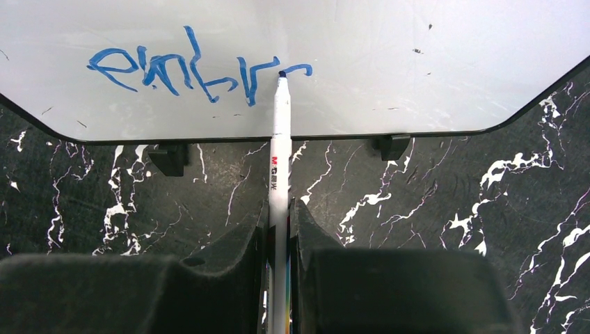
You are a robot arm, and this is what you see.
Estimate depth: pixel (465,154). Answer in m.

0.247

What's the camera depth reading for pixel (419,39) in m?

0.126

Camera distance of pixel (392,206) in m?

0.253

